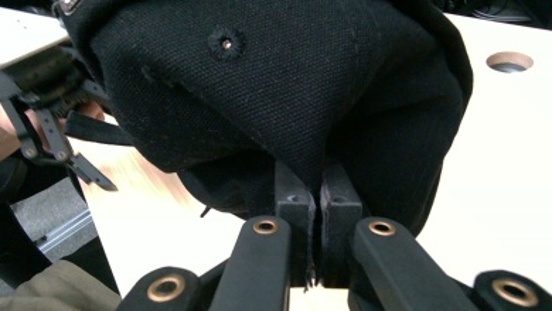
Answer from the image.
How far is the black fabric at (272, 75) located from the surface at (109, 207)? Roughly is fine. Tell me briefly.
Estimated: 390 mm.

i need the depth for the black fabric at (272, 75)
Roughly is fine. Tell me briefly.
Around 74 mm.

what is distance of the surface at (84, 139) to the camera
Roughly is fine. Tell me briefly.
315 mm from the camera.

Which is further into the scene, the surface at (171, 183) or the surface at (278, 0)? Answer in a sentence.
The surface at (171, 183) lies farther out.

